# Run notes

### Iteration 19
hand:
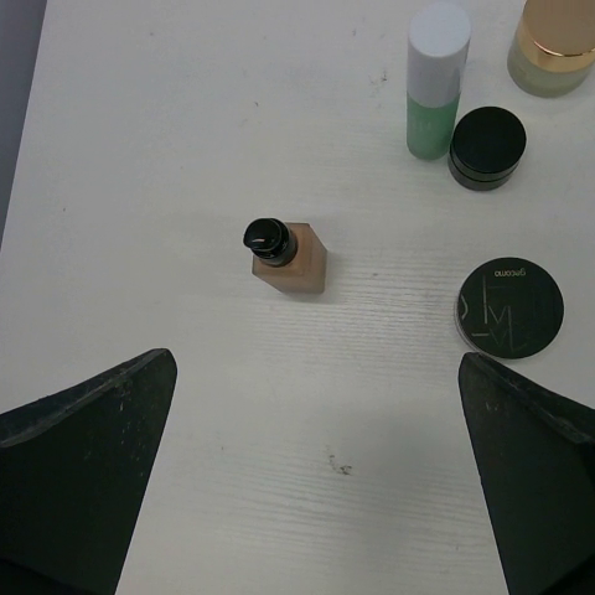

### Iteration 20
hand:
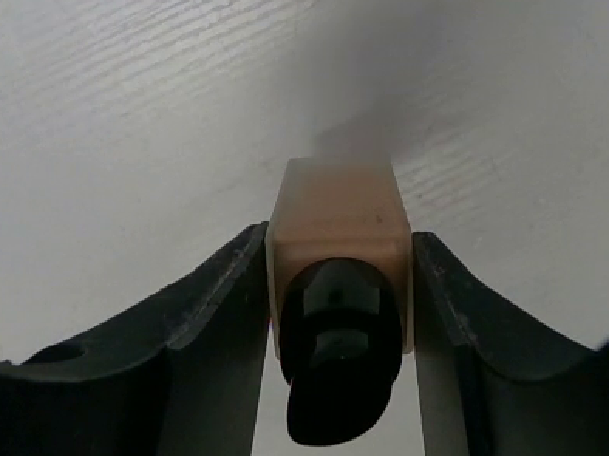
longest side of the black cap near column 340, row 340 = 3.4 cm
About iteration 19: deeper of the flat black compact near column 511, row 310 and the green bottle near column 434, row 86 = the flat black compact
